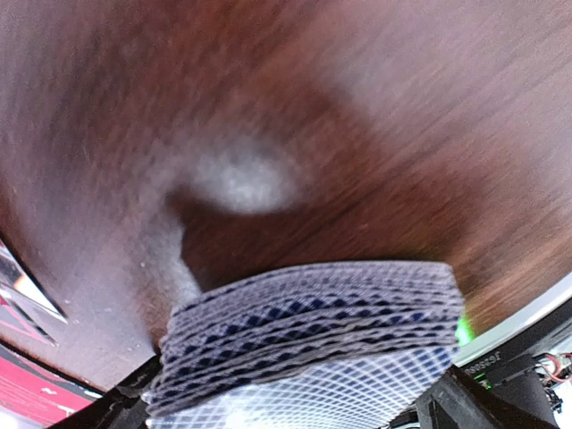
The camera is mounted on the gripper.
[INFO] farthest of point (435, 242) and point (512, 371): point (512, 371)
[INFO] proximity winner point (351, 158) vs point (534, 264): point (351, 158)
[INFO] camera depth of point (178, 323): 63 millimetres
